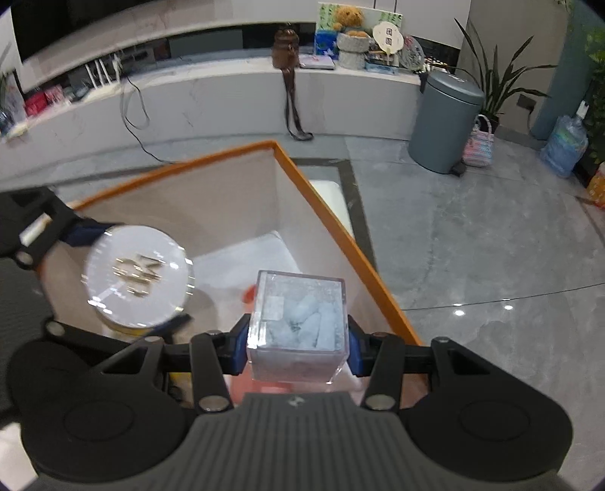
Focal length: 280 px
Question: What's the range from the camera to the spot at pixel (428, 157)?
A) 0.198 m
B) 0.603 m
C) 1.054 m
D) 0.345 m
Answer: C

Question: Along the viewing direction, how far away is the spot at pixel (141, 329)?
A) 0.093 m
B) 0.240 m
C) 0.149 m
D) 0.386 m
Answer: C

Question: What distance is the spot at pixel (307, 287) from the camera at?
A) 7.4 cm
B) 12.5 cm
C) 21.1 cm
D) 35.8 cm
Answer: B

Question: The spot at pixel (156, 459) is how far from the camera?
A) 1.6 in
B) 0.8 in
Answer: A

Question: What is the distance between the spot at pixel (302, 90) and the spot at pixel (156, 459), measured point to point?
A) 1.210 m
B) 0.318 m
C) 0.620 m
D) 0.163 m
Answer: A

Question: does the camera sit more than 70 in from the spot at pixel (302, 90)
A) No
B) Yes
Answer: A

